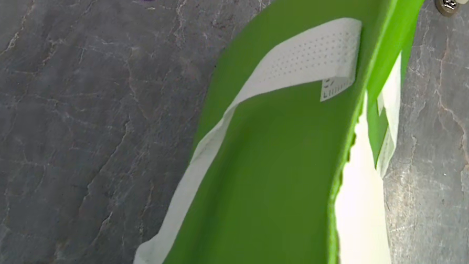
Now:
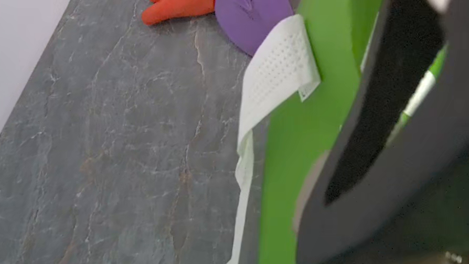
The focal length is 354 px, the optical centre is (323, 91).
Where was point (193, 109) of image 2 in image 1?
[11, 18]
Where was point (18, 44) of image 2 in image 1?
out of view
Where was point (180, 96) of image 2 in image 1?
out of view
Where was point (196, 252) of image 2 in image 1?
out of view
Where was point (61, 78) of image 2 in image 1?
out of view
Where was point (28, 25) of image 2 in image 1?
out of view
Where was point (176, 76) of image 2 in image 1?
out of view
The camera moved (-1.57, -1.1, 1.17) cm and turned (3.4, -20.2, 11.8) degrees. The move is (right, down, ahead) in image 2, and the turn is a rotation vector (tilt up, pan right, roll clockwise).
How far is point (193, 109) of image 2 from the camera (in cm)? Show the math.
Same point in image 1: (11, 18)
Lens distortion: small, but non-square pixels can throw off triangulation
Depth ≈ 33.9 cm
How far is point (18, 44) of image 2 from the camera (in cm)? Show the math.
Same point in image 1: out of view, so can't triangulate
Depth ≈ 35.8 cm
